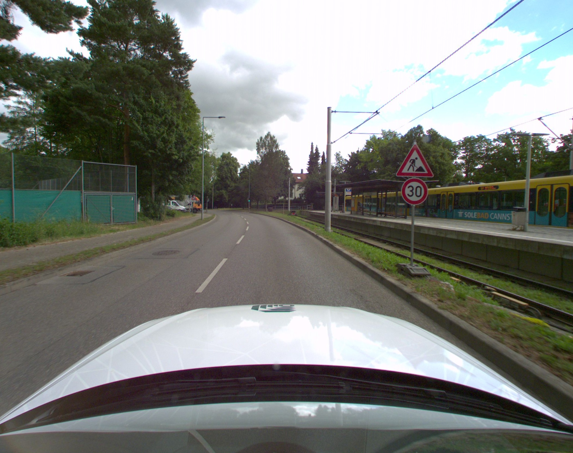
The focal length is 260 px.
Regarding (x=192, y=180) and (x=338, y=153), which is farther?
(x=338, y=153)

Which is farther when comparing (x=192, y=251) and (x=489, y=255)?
(x=489, y=255)

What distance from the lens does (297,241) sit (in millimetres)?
11104

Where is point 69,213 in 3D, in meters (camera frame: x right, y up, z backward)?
(-12.81, 0.75, -14.65)

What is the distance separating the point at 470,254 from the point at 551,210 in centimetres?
964

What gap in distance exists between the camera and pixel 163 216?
20509 millimetres

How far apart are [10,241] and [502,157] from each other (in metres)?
74.6

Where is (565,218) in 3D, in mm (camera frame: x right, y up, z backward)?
(13091, 443, -13315)

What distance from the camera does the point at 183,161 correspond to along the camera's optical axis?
19.5m

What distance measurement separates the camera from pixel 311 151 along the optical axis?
65495 millimetres

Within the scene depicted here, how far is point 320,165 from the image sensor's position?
60366 mm

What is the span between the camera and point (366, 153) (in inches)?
2107

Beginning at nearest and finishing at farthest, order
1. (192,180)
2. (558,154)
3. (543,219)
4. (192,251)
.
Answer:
1. (192,251)
2. (543,219)
3. (192,180)
4. (558,154)

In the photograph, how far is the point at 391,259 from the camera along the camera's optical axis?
22.7 ft

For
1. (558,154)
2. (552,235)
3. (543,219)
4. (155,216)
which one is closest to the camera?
(552,235)

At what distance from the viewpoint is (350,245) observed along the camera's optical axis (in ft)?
30.4

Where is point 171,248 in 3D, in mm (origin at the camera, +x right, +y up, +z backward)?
(-4178, -784, -9356)

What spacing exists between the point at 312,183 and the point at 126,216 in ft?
151

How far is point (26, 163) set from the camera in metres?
36.9

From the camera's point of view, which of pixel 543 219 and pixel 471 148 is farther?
pixel 471 148

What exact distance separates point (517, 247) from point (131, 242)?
12826 mm

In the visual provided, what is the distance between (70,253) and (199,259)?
3.95m

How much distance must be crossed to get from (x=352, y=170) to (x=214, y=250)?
2203 inches
